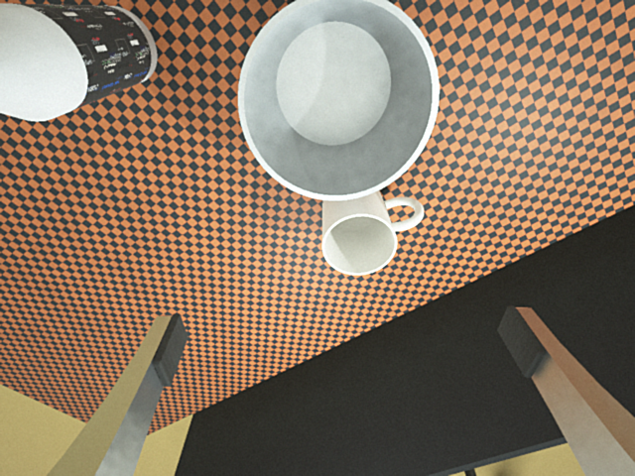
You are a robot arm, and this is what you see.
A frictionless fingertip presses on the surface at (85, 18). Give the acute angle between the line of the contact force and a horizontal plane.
about 0°
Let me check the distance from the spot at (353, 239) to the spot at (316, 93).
about 188 millimetres
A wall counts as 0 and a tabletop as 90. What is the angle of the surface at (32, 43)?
about 27°
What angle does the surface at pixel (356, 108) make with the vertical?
about 90°
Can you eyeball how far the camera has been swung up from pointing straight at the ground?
about 34°
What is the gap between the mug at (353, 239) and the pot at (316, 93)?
about 26 millimetres
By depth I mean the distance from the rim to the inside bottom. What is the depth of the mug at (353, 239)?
about 89 millimetres
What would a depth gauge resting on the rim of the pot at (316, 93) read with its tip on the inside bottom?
about 98 millimetres
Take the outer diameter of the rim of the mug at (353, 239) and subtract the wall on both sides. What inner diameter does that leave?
about 78 millimetres
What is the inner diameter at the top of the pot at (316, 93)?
about 156 millimetres
